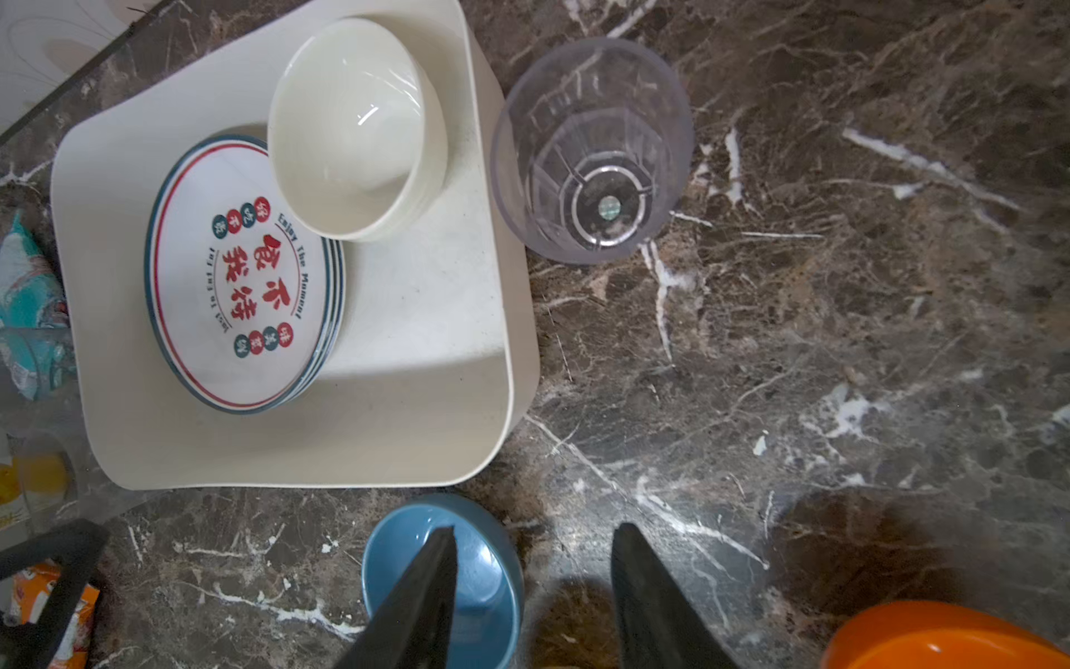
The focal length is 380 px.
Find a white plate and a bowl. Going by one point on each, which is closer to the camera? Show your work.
White plate: pixel (239, 277), depth ≈ 30.9 cm
Bowl: pixel (354, 117), depth ≈ 25.5 cm
Comparison: 25.5 < 30.9
Closer to the camera: bowl
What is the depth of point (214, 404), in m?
0.300
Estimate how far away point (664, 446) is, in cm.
23.6
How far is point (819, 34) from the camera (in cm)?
20.0
